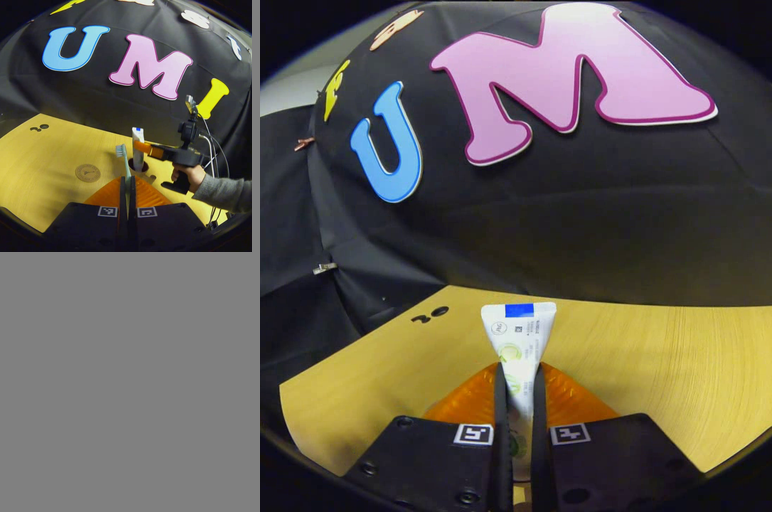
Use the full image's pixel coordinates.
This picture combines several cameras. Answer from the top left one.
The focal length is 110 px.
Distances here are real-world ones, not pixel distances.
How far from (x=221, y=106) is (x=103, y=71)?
29.03 inches

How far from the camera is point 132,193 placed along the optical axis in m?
0.091

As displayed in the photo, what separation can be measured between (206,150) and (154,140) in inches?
20.02

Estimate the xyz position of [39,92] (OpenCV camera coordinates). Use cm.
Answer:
(-48.4, -21.9, 46.6)

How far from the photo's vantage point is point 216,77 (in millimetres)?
438

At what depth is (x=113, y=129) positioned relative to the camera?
0.664 m

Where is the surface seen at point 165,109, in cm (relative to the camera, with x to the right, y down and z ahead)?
(21.2, -10.1, 57.4)

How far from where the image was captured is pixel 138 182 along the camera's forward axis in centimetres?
11.7

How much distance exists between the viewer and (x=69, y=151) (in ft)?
1.404

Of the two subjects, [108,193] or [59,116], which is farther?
[59,116]

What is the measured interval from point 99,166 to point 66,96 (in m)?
0.436

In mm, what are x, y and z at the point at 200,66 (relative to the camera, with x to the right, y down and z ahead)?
(391, -365, 420)

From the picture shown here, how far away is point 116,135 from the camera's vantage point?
2.230 feet

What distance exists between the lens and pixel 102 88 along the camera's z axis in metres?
0.500

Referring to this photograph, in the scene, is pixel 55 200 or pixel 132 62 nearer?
pixel 55 200

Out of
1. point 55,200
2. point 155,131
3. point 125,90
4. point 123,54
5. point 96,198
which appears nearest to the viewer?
point 96,198

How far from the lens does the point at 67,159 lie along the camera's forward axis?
0.383 meters

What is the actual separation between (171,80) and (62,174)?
0.646 metres

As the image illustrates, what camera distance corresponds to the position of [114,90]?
0.509 m

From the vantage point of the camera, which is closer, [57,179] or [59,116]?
[57,179]

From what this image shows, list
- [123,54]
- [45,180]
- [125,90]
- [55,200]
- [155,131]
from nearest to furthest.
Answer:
[55,200] → [45,180] → [123,54] → [125,90] → [155,131]

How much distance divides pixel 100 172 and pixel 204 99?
683 millimetres

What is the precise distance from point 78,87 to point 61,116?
0.850 ft
